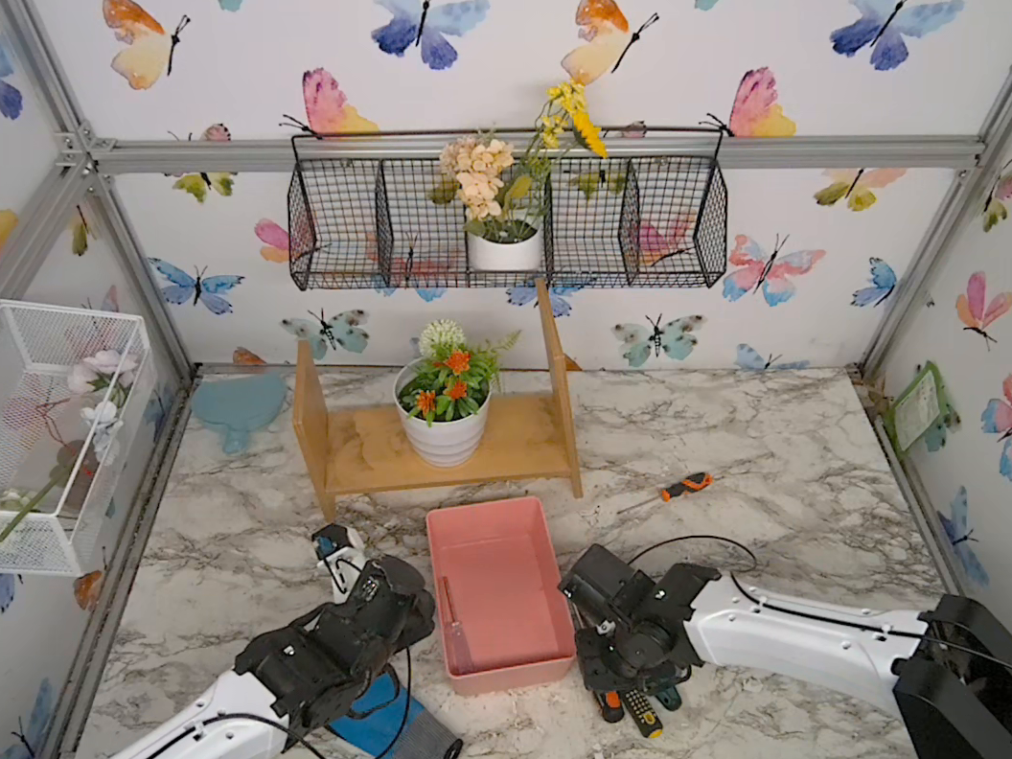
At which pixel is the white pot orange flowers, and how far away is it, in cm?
(444, 393), 90.0 cm
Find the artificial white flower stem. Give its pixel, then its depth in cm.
(101, 443), 71.0 cm
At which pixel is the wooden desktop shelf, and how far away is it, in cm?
(355, 448), 103.5 cm
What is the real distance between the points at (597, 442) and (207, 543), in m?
0.599
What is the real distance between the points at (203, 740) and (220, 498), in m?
0.612
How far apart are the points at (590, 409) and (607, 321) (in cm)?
14.8
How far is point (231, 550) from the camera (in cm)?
101.5
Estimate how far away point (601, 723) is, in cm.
86.0
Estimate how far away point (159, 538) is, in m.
1.029
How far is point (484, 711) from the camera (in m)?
0.875
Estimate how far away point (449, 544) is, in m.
1.006
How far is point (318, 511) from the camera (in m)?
1.029
